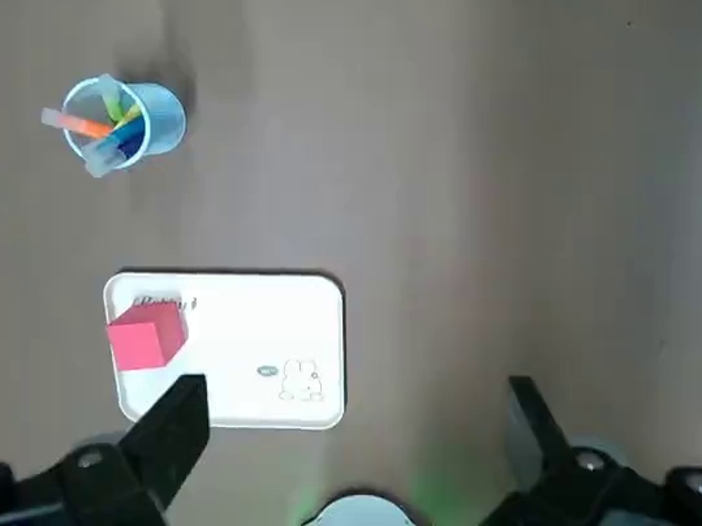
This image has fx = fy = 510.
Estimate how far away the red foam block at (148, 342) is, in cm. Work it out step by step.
True span: about 8.4 cm
Edge pixels: (139, 304), (155, 368)
Span in the image = sqrt((155 - 139)^2 + (368 - 304)^2) = 66 px
Depth = focal length * true span / span in the image = 510 * 8.4 / 66 = 64.9 cm
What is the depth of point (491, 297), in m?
0.638
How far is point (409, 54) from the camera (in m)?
0.565
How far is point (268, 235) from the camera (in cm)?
62.4
